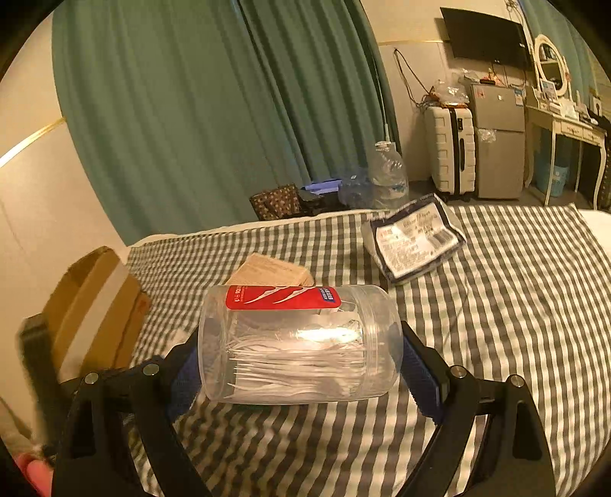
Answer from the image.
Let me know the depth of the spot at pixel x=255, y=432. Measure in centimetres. It's roughly 17.6 cm from the lens.
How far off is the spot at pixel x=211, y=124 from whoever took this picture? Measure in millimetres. It's 1049 mm away.
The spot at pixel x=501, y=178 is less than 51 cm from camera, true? no
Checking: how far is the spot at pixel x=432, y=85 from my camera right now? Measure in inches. I'd say 44.8 in.
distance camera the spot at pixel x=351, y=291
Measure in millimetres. Its depth is about 108 mm.
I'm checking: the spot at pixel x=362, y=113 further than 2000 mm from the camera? no
